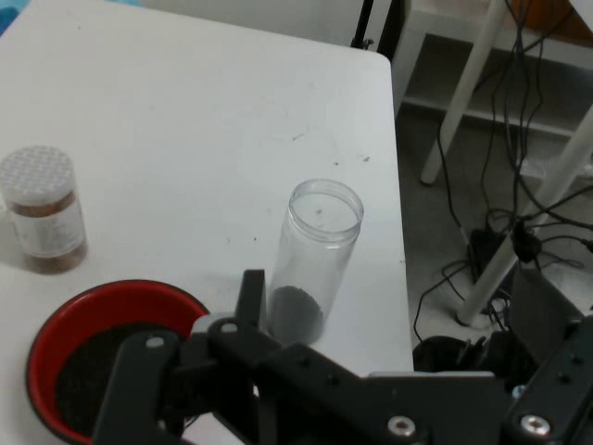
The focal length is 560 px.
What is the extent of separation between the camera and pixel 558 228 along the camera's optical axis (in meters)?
1.472

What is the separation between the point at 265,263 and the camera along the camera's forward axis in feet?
2.051

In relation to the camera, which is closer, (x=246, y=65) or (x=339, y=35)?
(x=246, y=65)

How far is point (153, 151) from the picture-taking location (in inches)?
28.26

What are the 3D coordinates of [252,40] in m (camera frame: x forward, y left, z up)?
(0.925, 0.074, 0.298)

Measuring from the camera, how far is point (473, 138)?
1.739 meters

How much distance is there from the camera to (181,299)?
51.1cm

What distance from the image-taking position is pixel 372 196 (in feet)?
2.372

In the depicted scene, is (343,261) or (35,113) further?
(35,113)

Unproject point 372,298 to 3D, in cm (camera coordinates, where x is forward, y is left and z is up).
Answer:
(61.5, -8.2, -8.4)

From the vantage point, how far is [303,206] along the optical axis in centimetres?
47.0

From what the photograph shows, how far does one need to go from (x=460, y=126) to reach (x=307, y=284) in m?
1.431

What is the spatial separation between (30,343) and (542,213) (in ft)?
2.201

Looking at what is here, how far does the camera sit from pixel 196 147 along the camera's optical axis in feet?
2.412

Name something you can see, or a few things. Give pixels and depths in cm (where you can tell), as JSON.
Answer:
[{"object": "red bowl", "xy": [104, 301], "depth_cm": 50.6}, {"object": "clear jar", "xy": [317, 247]}]

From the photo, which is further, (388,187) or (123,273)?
(388,187)

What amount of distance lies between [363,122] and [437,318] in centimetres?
63.8

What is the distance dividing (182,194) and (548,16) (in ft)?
3.234
